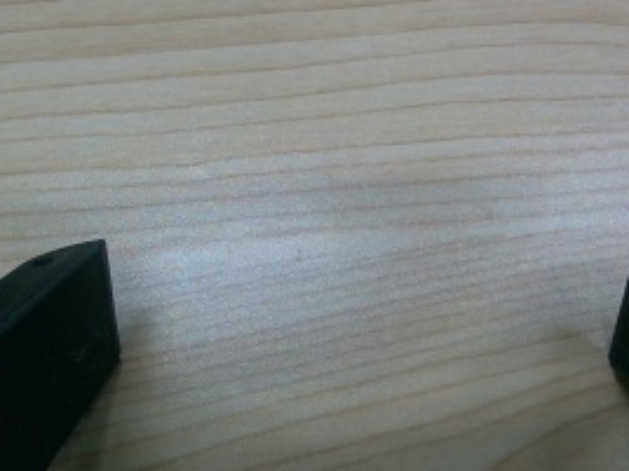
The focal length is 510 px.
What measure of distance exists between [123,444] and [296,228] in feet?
0.183

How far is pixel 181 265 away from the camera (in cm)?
11.1

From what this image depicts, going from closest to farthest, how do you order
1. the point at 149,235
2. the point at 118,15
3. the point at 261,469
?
the point at 261,469
the point at 149,235
the point at 118,15

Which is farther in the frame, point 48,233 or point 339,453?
point 48,233

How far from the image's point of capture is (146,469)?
0.094 metres

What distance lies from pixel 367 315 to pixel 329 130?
4.7cm

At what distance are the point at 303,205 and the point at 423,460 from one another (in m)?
0.059

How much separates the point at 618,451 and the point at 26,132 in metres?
0.148

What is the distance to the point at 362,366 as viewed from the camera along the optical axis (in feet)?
0.332

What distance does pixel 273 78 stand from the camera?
0.133 meters

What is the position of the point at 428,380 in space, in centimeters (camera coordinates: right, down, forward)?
(2.2, 2.9, 10.0)

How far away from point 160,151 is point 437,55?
0.076 meters

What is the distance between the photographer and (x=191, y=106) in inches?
5.10

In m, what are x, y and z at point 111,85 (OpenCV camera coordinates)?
(-0.053, -0.039, 0.133)

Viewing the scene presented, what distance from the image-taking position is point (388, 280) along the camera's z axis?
109 millimetres

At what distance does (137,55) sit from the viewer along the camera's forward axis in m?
0.137

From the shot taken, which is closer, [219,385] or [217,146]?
[219,385]

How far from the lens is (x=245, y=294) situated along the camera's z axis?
0.355 ft

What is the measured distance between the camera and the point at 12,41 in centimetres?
14.0

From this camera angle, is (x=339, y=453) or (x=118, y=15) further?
(x=118, y=15)

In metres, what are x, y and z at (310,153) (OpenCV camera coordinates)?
(-0.001, -0.020, 0.123)

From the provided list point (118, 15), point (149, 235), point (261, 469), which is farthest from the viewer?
point (118, 15)

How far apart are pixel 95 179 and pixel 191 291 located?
0.038 meters
